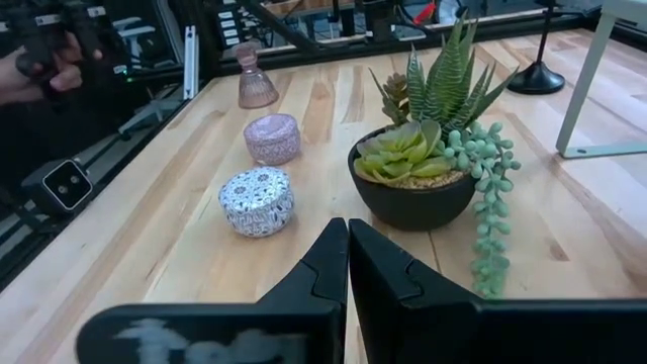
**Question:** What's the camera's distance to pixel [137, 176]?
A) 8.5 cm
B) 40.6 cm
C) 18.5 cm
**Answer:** B

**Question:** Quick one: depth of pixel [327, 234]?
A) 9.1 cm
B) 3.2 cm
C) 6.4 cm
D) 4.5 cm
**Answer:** A

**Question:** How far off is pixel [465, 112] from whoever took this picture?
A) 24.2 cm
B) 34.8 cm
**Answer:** A

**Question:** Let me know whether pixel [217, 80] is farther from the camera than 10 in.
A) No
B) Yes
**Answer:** B

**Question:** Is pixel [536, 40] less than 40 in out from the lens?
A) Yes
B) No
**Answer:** A

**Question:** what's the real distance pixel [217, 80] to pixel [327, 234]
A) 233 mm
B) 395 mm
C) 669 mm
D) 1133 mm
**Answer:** C

